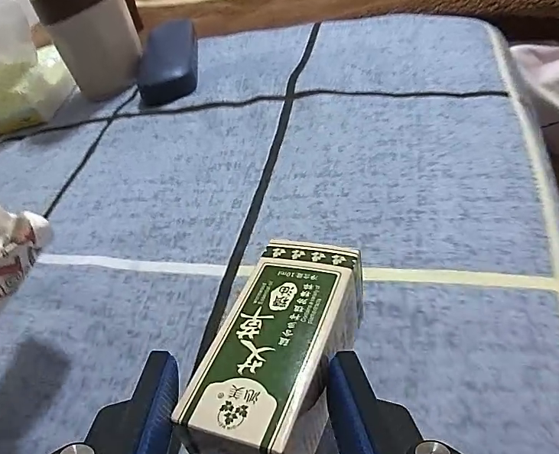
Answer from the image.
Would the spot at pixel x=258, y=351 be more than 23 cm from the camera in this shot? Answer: Nope
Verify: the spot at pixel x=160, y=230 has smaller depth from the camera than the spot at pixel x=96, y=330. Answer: Nope
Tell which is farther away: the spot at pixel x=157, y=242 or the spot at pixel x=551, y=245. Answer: The spot at pixel x=157, y=242
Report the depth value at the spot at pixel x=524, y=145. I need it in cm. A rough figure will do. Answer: 25 cm
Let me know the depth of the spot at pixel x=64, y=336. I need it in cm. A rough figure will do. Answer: 23 cm
